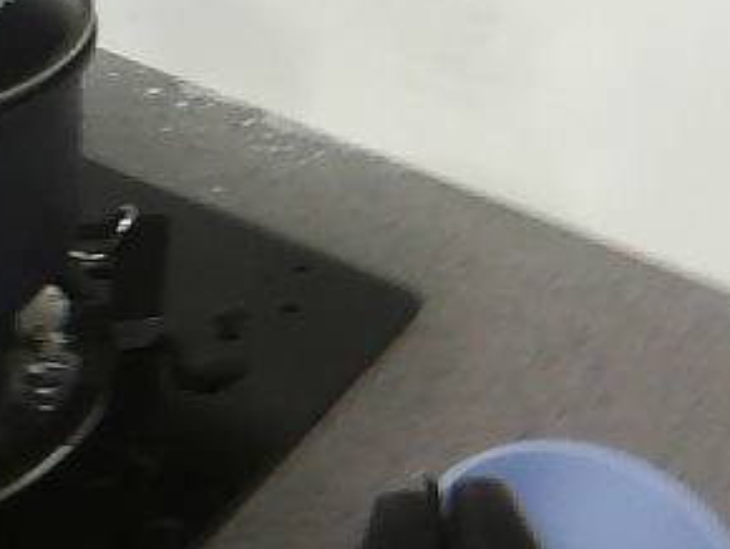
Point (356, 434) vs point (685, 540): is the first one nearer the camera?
no
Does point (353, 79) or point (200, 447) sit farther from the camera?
point (353, 79)
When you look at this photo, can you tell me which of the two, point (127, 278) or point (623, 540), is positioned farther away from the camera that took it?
point (127, 278)
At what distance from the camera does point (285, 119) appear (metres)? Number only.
0.665
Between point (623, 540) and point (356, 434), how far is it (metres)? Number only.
0.165
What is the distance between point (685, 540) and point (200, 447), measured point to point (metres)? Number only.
0.199
